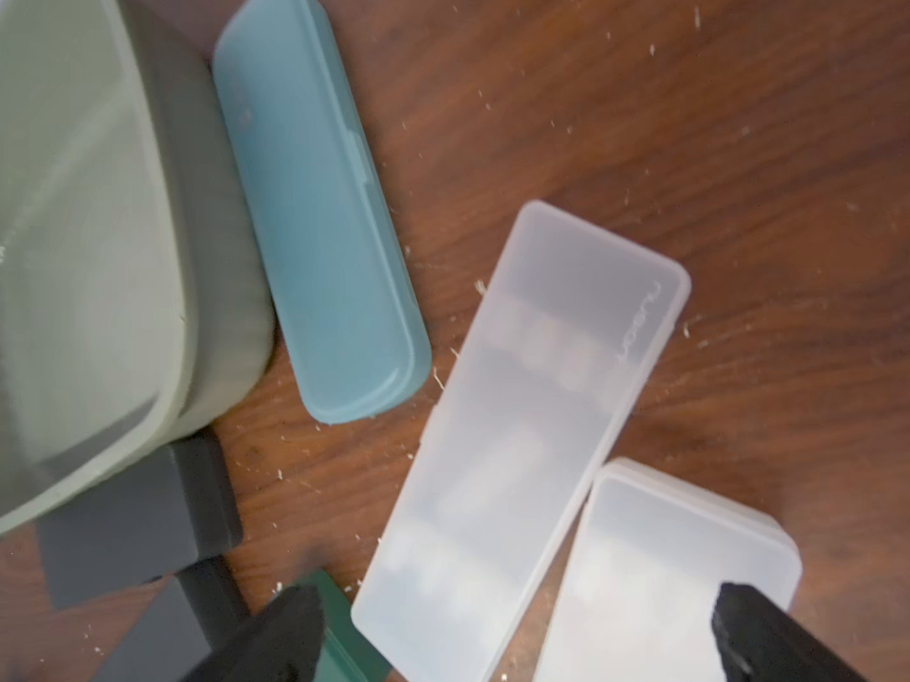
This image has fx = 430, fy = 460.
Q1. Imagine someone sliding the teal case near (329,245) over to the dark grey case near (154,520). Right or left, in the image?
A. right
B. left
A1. B.

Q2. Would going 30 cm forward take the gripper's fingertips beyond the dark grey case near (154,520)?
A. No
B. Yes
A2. B.

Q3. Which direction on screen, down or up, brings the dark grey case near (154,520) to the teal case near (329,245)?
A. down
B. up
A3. B.

